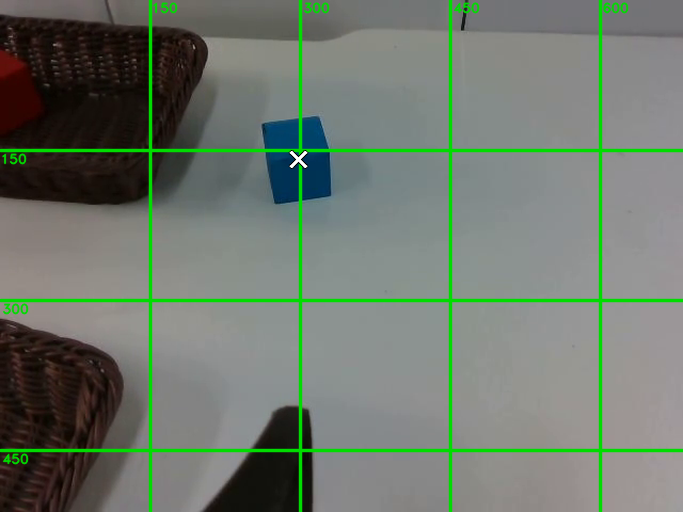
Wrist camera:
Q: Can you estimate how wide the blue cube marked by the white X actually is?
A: about 51 mm
